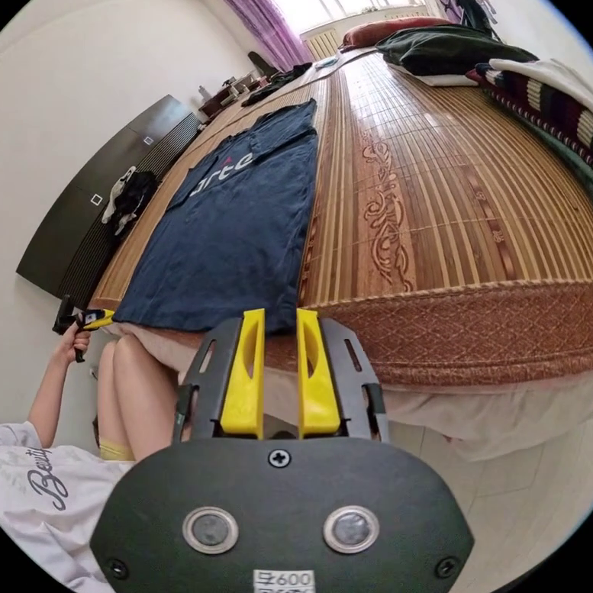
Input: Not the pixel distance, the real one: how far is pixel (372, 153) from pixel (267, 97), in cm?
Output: 121.8 centimeters
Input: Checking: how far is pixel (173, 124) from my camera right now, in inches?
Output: 61.4 inches
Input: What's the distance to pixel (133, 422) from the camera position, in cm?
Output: 33.3 centimeters
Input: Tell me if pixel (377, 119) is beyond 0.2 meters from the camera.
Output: Yes
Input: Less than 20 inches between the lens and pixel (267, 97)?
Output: No
